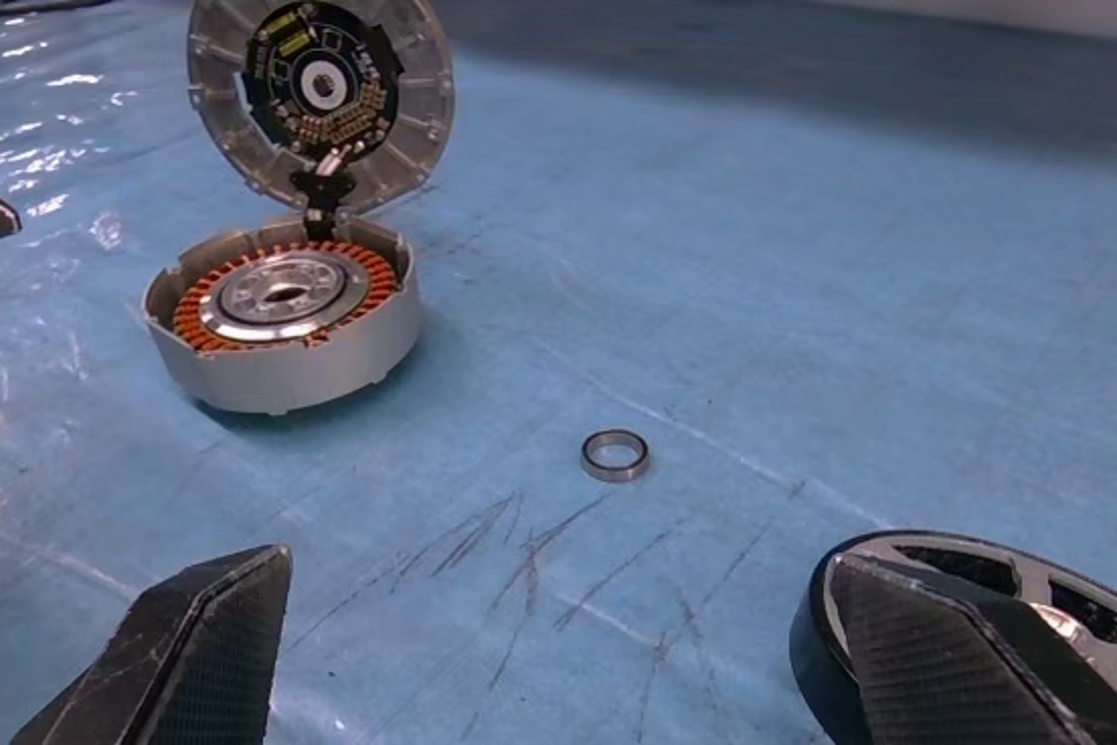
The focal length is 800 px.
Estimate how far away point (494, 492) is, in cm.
22.6
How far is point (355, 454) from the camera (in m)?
0.242
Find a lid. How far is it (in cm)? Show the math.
Position in the image: (300, 86)
Edges: (195, 106), (452, 106)
Apparent size = 452 - 195 = 257 px
True size ≈ 8.7 cm
Depth = focal length × true size / apparent size = 800 × 8.7 / 257 = 27.1 cm
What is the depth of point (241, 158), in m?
0.280
